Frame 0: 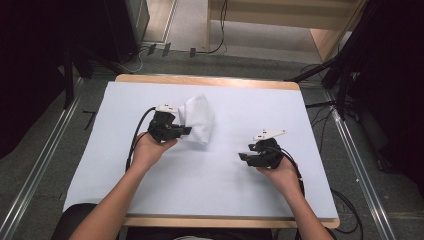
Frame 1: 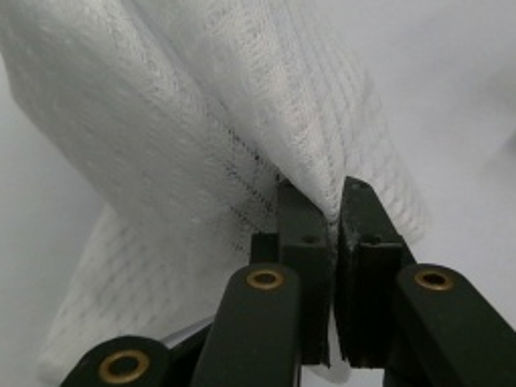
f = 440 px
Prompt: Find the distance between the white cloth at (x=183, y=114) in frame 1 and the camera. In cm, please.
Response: 10.7

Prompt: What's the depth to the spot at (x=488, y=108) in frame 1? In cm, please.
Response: 26.0

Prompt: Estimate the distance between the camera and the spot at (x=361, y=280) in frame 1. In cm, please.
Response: 8.0

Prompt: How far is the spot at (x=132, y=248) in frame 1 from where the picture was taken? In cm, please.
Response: 17.4

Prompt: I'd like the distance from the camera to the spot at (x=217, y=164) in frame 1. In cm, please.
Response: 11.9

